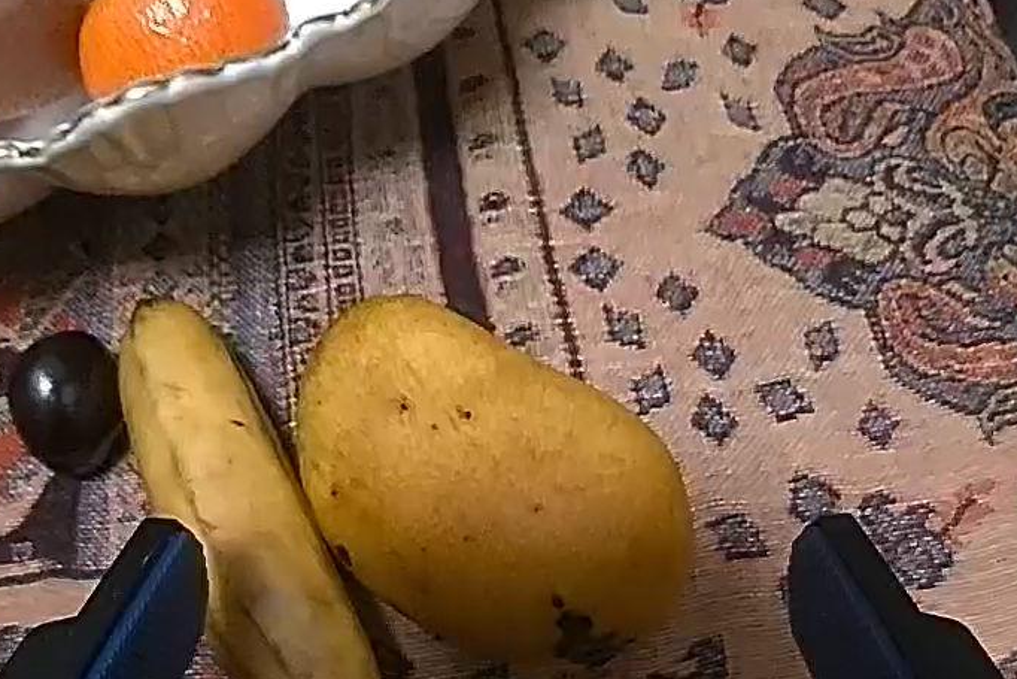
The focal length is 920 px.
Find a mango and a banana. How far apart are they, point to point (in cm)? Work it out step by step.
Mango: pixel (477, 487), depth ≈ 13.6 cm
Banana: pixel (212, 466), depth ≈ 14.7 cm
Offset in the image plane ≈ 4.5 cm
Depth offset = 14.7 - 13.6 = 1.1 cm
Total distance = sqrt(offset in the image plane^2 + depth offset^2) = sqrt(4.5^2 + 1.1^2) = 4.6 cm
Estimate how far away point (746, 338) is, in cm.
18.5
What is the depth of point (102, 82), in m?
0.181
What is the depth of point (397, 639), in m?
0.157
